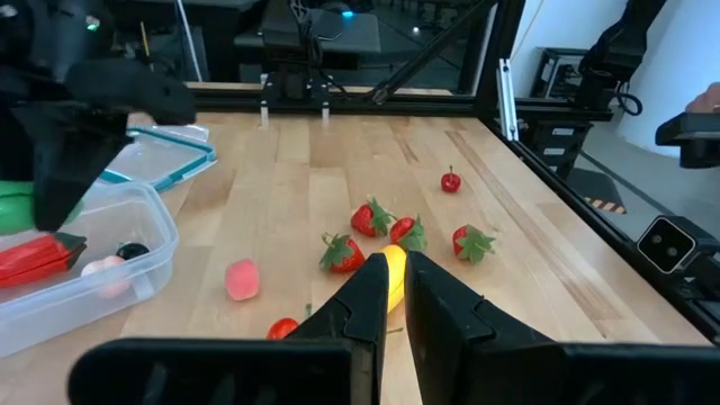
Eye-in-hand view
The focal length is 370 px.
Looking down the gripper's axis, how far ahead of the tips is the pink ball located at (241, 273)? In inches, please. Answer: 6.3
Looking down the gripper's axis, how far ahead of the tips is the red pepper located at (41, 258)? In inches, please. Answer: 6.3
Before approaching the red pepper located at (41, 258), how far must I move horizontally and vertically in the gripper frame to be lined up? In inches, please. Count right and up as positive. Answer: -10.6, -3.2
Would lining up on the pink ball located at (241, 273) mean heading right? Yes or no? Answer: no
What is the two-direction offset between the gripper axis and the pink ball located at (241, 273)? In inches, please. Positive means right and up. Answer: -4.3, -3.8
